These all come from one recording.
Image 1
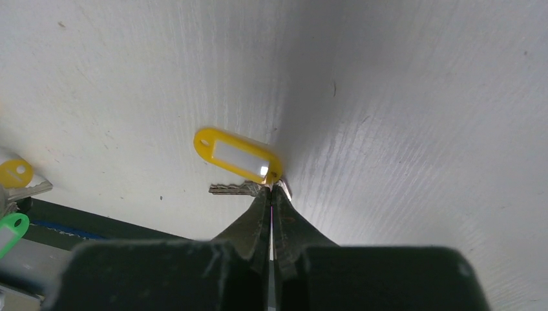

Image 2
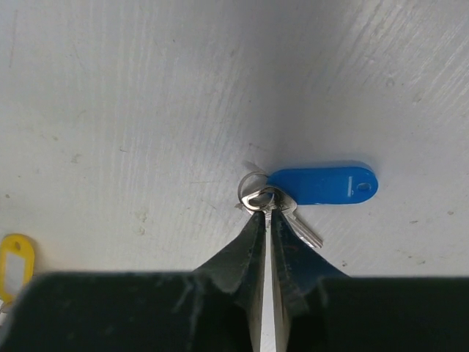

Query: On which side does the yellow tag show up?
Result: left
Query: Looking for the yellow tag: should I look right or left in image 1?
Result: left
